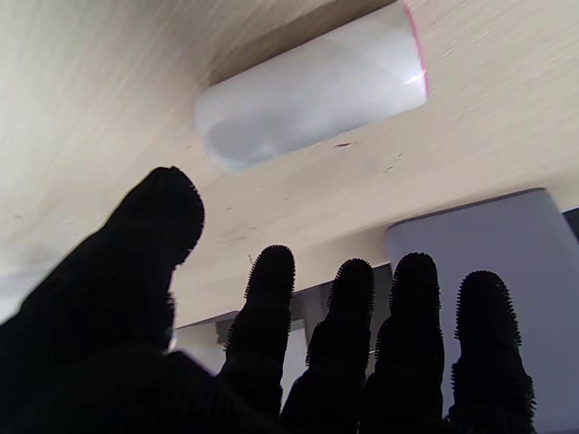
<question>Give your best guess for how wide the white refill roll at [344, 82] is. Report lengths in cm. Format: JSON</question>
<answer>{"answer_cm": 4.1}</answer>
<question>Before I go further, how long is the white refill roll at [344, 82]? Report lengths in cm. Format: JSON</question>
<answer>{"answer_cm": 10.4}</answer>
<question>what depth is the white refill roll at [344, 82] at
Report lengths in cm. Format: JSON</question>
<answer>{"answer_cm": 14.0}</answer>
